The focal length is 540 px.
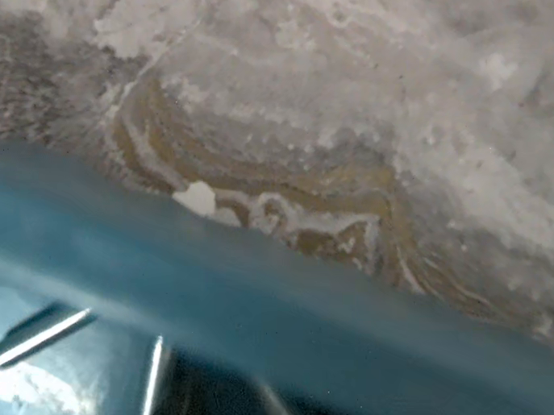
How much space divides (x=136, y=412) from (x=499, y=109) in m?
0.084

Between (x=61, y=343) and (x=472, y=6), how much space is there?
0.095m

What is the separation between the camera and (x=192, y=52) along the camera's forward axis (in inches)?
3.84

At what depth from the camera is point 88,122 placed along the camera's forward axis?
100 mm

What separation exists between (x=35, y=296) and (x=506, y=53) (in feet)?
0.315

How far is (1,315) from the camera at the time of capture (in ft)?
0.335

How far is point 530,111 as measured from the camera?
101 millimetres

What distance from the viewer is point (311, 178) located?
10.2cm

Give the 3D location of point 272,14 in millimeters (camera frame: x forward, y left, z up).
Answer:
(97, 1, 34)

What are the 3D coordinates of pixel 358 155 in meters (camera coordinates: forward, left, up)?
(0.102, -0.015, 0.010)

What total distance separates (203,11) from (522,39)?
0.197 ft

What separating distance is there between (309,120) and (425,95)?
22 millimetres

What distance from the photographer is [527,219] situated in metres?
0.105

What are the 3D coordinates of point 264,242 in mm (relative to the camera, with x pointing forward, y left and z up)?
(103, 2, -5)

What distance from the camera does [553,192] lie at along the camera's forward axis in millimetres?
104

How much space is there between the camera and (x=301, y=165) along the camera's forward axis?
0.102 meters

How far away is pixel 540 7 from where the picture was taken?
97mm
